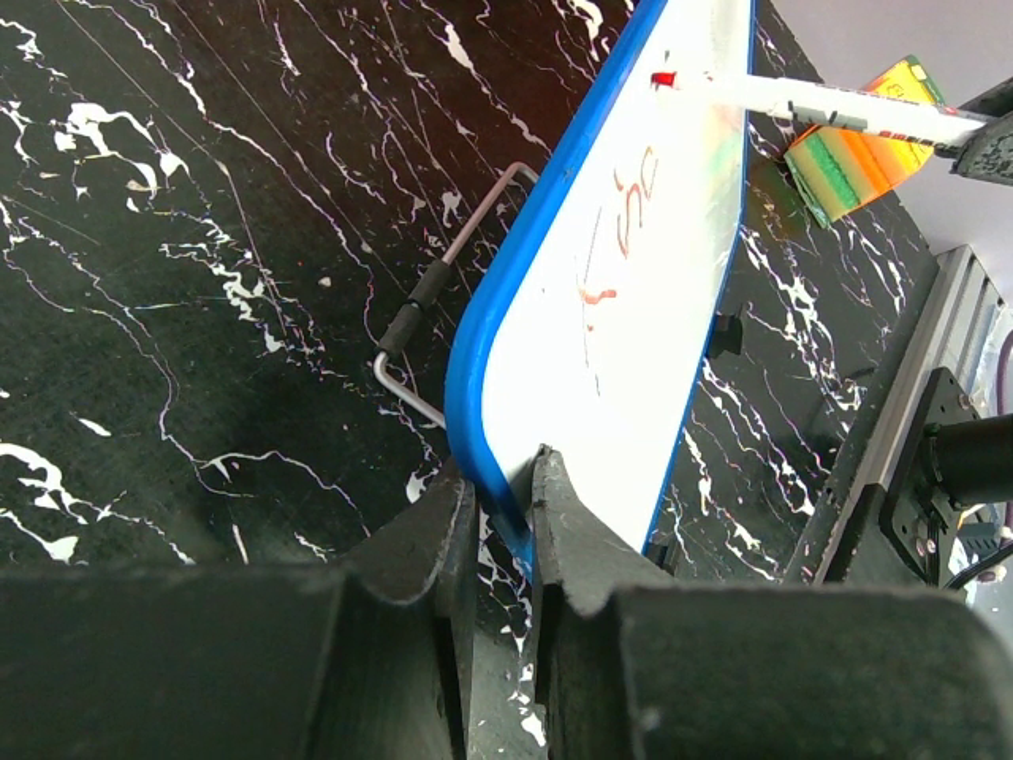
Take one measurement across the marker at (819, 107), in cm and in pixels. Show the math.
Physical size ≈ 1.1 cm
Edges: (816, 124), (824, 84)
Size in pixels = sqrt((824 - 816)^2 + (124 - 84)^2) = 41 px
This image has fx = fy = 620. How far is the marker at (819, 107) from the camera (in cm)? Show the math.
Depth = focal length * physical size / size in pixels = 620 * 1.1 / 41 = 16.6 cm
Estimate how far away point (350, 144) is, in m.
0.287
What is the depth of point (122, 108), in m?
0.237
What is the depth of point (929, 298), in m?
0.591
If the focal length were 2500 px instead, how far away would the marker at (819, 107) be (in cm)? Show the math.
Depth = focal length * physical size / size in pixels = 2500 * 1.1 / 41 = 67.1 cm
